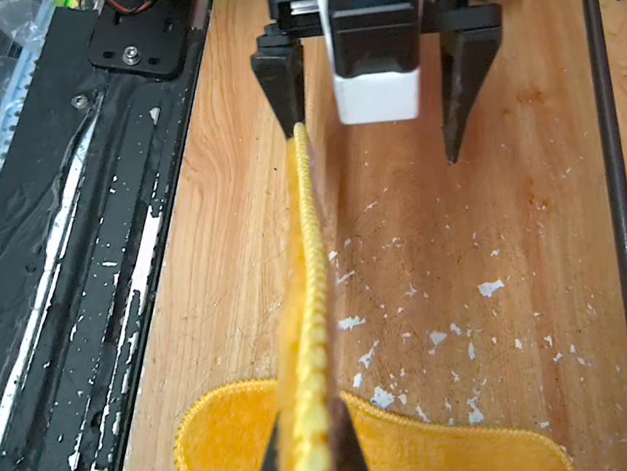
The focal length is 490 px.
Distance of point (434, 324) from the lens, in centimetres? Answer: 34.7 centimetres
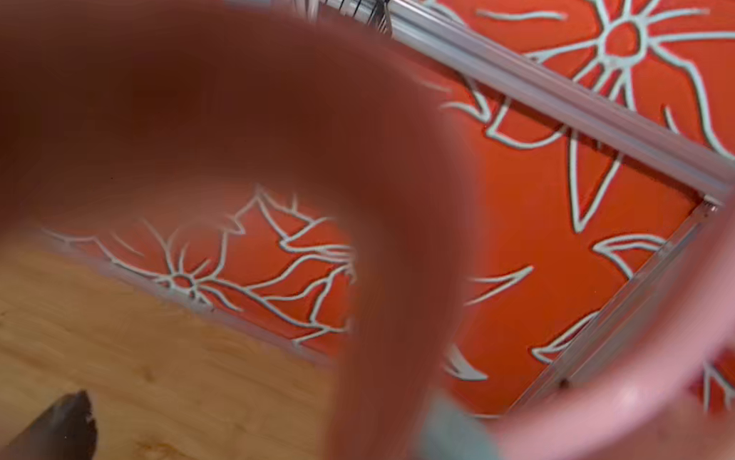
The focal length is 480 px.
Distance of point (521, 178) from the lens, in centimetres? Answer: 51.4 centimetres
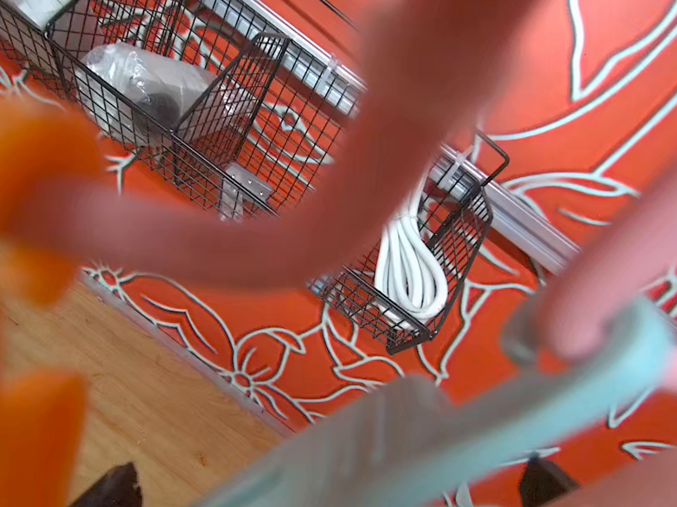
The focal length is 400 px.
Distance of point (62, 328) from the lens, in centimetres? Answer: 47.7 centimetres
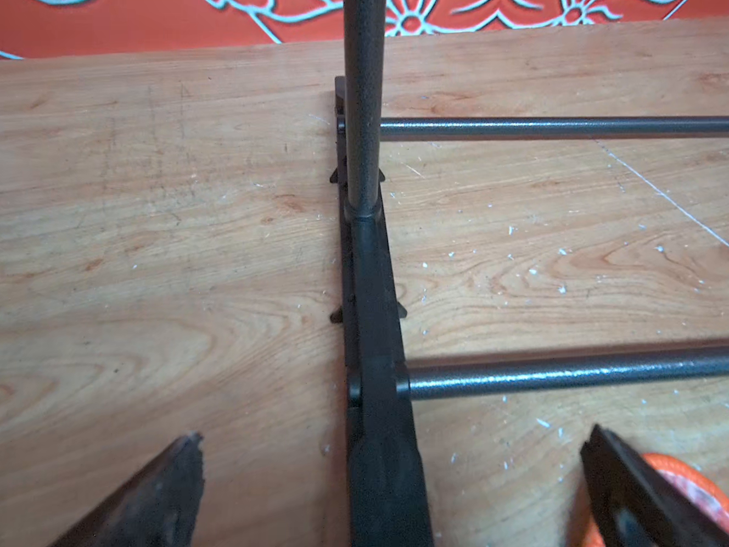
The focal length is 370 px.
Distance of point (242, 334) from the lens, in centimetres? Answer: 19.1 centimetres
